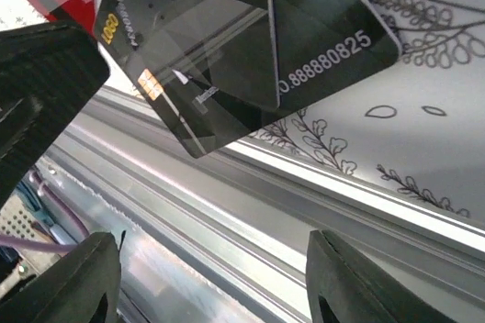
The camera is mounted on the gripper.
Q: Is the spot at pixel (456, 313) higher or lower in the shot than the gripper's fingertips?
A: In the shot, the spot at pixel (456, 313) appears lower than the gripper's fingertips.
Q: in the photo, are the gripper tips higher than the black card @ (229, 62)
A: No.
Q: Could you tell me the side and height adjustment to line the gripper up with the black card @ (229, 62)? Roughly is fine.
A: Move 0cm to the right and 4cm up.
